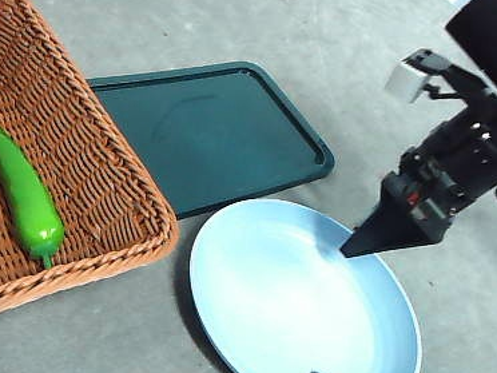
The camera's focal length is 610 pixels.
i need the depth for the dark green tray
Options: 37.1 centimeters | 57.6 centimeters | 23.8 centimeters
57.6 centimeters

